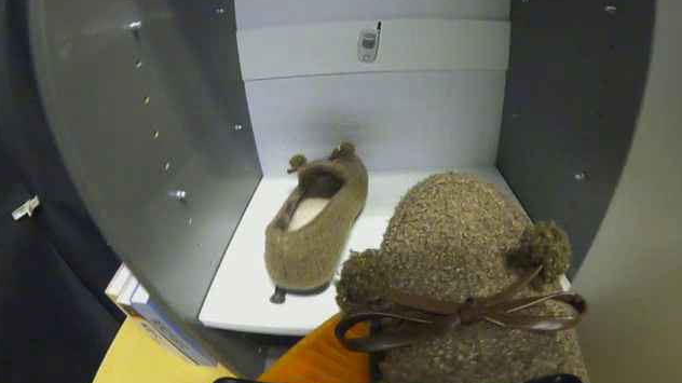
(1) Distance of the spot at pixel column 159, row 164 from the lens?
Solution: 25.7 centimetres
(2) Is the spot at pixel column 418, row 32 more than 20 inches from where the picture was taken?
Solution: No
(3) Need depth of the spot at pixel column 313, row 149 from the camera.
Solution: 49.8 centimetres
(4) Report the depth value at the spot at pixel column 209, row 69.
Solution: 33.8 centimetres
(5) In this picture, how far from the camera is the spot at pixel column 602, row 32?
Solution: 17.5 centimetres
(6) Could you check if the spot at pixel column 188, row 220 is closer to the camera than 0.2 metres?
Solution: No
